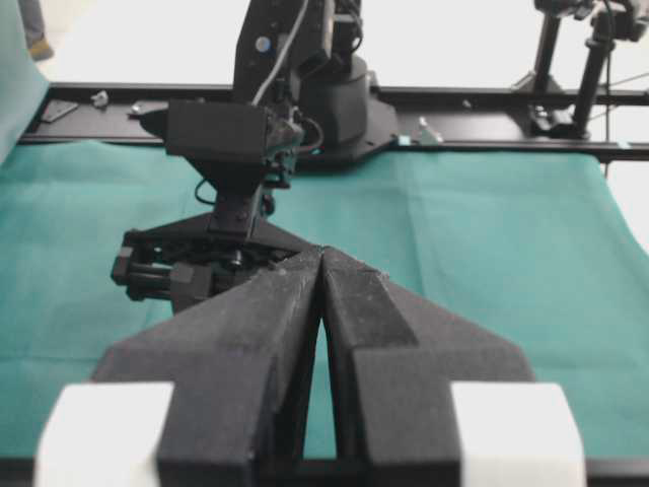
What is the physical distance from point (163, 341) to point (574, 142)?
0.735 meters

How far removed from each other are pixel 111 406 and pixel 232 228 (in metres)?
0.323

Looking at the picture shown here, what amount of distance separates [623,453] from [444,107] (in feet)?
1.604

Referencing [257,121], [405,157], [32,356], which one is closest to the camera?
[257,121]

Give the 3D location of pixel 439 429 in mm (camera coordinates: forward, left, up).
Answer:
(51, -10, -15)

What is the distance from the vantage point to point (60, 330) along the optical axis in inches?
19.23

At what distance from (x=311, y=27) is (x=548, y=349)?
0.962ft

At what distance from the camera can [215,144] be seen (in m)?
0.331

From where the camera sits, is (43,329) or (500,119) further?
(500,119)

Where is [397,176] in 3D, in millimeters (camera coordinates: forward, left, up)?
(667, -87, 65)

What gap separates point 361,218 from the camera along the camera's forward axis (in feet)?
2.001

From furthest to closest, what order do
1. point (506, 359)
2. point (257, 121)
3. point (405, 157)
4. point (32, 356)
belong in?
1. point (405, 157)
2. point (32, 356)
3. point (257, 121)
4. point (506, 359)

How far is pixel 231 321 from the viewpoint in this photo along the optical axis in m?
0.072

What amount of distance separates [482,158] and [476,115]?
0.358 ft

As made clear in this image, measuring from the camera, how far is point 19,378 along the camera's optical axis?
0.451 m

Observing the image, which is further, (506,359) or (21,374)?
(21,374)

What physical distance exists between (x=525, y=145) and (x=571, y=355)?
30.3 centimetres

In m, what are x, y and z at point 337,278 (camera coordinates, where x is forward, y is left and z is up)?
(0.095, -0.004, -0.006)

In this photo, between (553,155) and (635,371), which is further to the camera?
(553,155)

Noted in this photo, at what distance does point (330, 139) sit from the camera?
678 millimetres

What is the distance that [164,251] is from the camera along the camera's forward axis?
38.9 centimetres

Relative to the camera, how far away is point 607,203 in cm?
63.4

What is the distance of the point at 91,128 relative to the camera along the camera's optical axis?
735 millimetres
